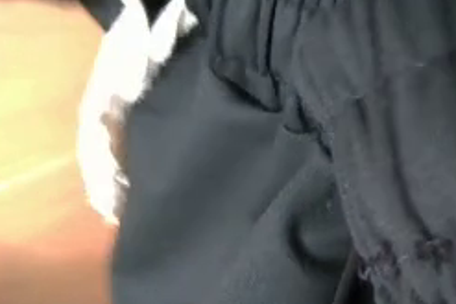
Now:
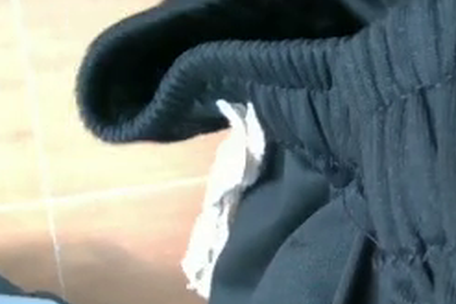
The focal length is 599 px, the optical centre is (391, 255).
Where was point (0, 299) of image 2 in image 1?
out of view
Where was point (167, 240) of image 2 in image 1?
[62, 224]
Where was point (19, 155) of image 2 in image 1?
out of view
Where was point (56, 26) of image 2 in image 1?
out of view
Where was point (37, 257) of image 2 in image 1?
out of view
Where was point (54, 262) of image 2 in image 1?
out of view
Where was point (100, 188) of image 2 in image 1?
out of view
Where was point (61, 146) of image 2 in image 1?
out of view
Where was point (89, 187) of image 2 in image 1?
out of view
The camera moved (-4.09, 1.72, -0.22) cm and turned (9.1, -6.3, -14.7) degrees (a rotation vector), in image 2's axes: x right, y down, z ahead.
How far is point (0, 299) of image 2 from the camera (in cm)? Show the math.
Same point in image 1: out of view, so can't triangulate
Estimated depth ≈ 77.3 cm
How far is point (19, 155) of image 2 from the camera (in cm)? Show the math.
Same point in image 1: out of view, so can't triangulate
Estimated depth ≈ 106.7 cm
